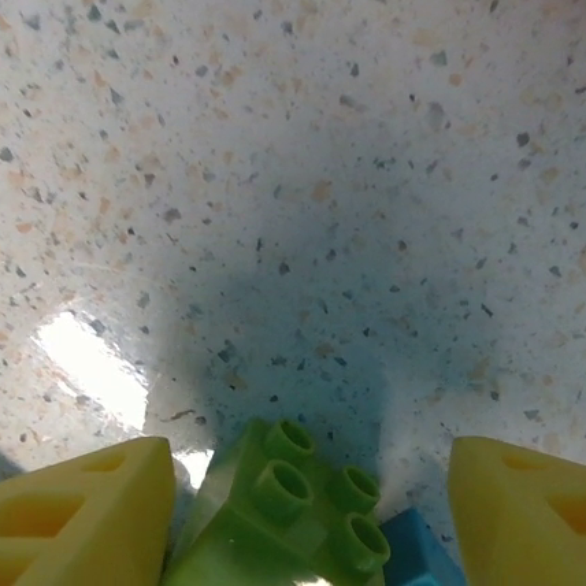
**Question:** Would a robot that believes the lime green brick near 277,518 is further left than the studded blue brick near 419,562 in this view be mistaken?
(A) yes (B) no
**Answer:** (B)

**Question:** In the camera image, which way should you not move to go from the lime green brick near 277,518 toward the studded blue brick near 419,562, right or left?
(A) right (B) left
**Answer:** (B)

